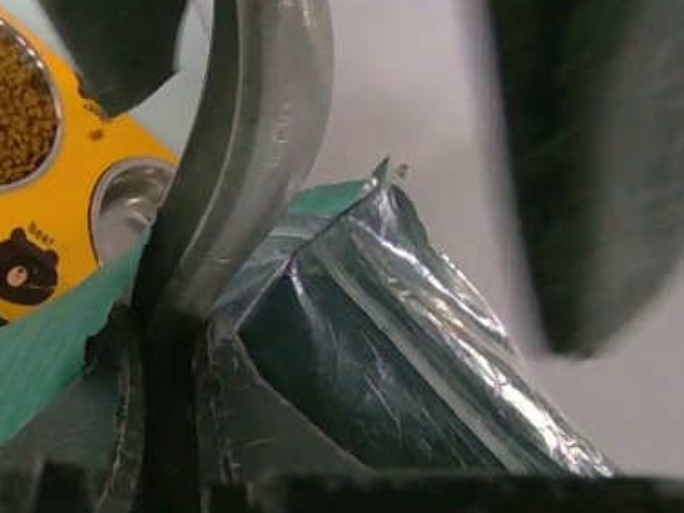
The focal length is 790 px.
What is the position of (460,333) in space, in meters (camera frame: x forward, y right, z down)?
(0.171, 0.023, 0.016)

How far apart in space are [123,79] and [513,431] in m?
0.106

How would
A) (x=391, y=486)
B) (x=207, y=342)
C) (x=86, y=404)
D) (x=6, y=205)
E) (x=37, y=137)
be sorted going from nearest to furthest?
(x=391, y=486)
(x=86, y=404)
(x=207, y=342)
(x=6, y=205)
(x=37, y=137)

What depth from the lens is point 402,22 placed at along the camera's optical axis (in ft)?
2.169

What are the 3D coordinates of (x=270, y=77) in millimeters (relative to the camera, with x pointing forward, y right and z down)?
(99, -9, -23)

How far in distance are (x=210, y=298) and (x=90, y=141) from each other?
0.443 metres

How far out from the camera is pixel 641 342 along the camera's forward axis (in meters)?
0.628

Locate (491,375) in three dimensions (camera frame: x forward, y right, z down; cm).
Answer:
(17.1, 2.9, 2.4)

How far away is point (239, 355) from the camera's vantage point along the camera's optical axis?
0.114 m

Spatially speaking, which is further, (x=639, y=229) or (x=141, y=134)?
(x=141, y=134)

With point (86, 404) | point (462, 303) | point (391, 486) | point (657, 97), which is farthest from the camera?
point (462, 303)

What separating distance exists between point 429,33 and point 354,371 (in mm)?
521

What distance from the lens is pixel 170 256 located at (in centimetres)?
12.0

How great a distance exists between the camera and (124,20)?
0.373 ft

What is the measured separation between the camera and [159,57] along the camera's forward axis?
0.121m

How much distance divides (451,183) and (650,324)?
176mm

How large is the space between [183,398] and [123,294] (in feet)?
0.131

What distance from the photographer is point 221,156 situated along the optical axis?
4.22 inches

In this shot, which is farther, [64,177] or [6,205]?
[64,177]

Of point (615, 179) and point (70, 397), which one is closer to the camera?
point (615, 179)

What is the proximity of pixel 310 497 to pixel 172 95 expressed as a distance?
68.8cm

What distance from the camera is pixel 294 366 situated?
178 millimetres

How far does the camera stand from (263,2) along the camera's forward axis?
0.095m
